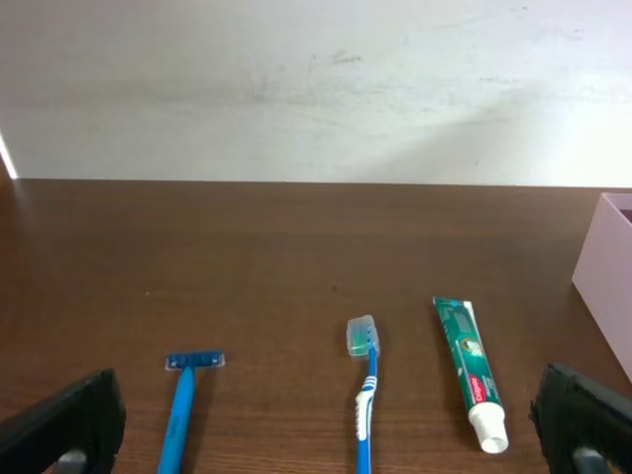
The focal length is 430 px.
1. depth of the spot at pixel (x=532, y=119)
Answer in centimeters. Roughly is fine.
The spot at pixel (x=532, y=119) sits about 55 cm away.
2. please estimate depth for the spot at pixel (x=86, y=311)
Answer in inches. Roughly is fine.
Somewhere near 15 in.
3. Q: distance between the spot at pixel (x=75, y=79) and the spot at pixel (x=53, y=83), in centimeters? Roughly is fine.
About 4 cm.
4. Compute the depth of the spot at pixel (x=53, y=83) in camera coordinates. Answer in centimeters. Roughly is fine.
61 cm, roughly.
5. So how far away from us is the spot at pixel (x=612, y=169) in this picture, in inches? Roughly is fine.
It's 23 in away.
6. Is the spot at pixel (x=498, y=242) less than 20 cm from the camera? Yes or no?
No.
